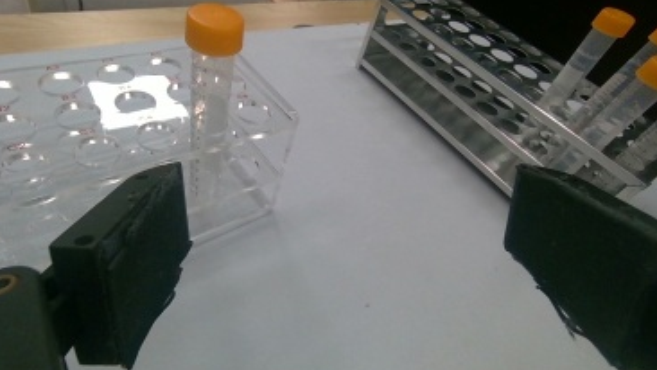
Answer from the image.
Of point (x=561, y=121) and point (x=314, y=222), point (x=561, y=121) is higher.
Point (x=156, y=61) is 70 millimetres above the work surface.
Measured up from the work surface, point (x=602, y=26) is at 123 millimetres.
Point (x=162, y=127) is 70 millimetres above the work surface.
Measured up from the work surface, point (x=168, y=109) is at 70 millimetres.
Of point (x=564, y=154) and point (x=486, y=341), point (x=564, y=154) is higher.
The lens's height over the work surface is 187 millimetres.
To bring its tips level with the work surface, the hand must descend 110 millimetres.
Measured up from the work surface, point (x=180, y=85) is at 70 millimetres.
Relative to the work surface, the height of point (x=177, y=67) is 71 millimetres.
